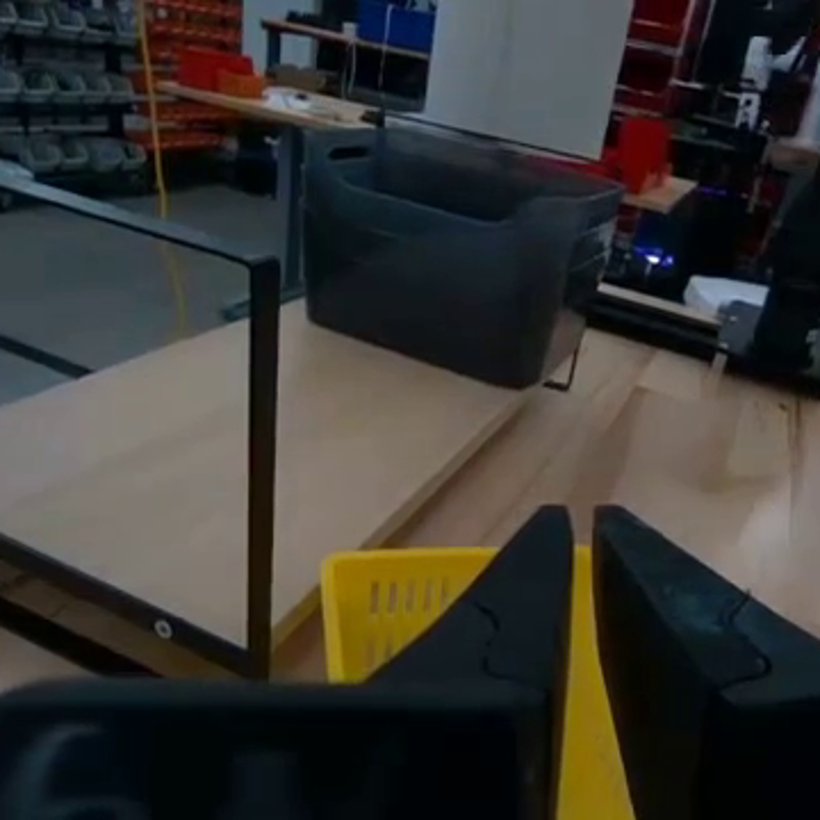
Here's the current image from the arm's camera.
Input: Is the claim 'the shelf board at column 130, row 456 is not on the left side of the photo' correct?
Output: no
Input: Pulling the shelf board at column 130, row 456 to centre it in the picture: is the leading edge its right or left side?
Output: right
